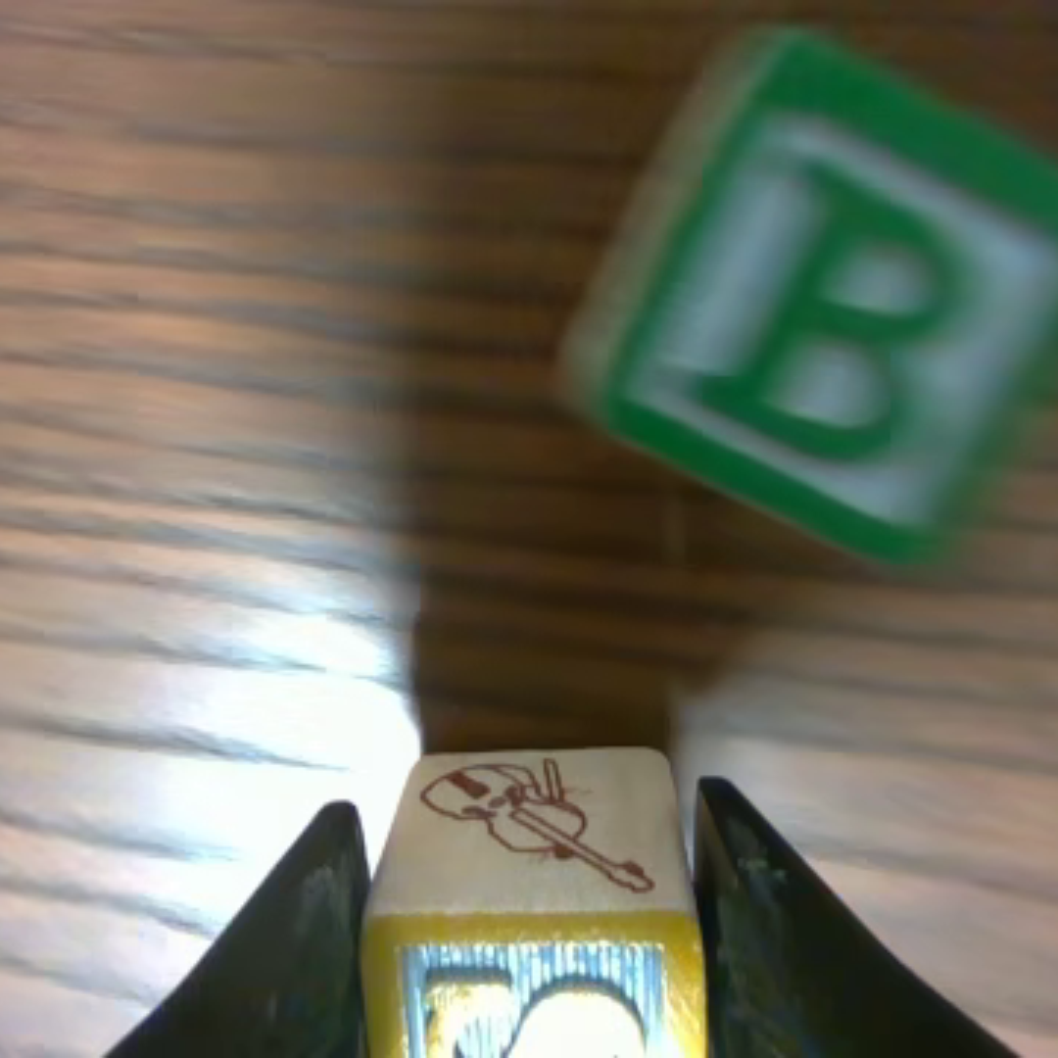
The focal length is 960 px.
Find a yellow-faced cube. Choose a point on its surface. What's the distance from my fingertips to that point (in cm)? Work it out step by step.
Where the fingertips would meet: pixel (503, 874), depth ≈ 9.5 cm
Yellow-faced cube: pixel (530, 915), depth ≈ 8.1 cm
Ahead = object depth − fingertip depth = 8.1 − 9.5 = -1.4 cm
Right of the fingertips ≈ 0.2 cm
Down from the fingertips ≈ -0.2 cm
Total distance = √(ahead² + right² + down²) = √((-1.4)² + 0.2² + (-0.2)²) = 1.4 cm
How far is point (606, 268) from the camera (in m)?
0.10
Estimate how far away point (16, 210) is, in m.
0.10
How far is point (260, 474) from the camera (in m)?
0.11
